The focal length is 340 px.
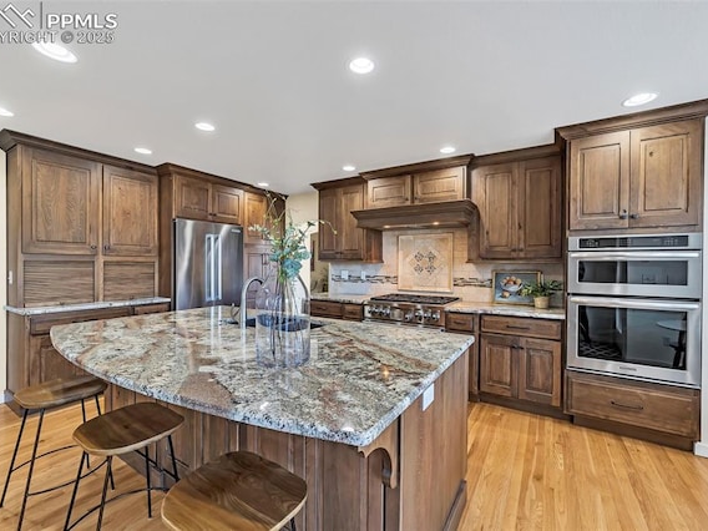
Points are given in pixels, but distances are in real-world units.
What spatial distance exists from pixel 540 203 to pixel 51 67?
3.69m

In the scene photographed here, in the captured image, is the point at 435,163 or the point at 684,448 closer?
the point at 684,448

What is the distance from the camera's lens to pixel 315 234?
5.00 meters

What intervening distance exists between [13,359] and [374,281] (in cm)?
368

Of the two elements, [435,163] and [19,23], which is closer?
[19,23]

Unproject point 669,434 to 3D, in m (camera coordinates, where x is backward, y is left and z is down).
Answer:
(-2.39, -2.25, 1.20)

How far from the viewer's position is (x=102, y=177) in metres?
3.53

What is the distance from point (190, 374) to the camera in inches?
48.8

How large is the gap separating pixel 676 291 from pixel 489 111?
182 cm

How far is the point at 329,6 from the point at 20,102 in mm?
2343

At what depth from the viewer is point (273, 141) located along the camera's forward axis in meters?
3.06

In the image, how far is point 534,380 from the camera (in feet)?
9.54

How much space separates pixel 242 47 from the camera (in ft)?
5.64

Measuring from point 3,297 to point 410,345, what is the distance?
3.81 meters

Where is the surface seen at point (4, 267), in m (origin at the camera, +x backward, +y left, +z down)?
(-3.18, 3.20, 0.02)

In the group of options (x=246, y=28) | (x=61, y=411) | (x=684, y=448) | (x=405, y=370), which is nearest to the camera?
(x=405, y=370)

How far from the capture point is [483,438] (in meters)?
2.58

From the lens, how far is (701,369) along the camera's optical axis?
7.50 feet

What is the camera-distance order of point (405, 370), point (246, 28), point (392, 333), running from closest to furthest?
point (405, 370) < point (246, 28) < point (392, 333)

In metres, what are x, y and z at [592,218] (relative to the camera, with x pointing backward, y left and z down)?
(-2.64, -1.87, -0.37)

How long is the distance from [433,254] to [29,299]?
3.98 metres

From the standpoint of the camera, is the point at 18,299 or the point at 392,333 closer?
the point at 392,333

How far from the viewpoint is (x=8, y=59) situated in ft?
6.08
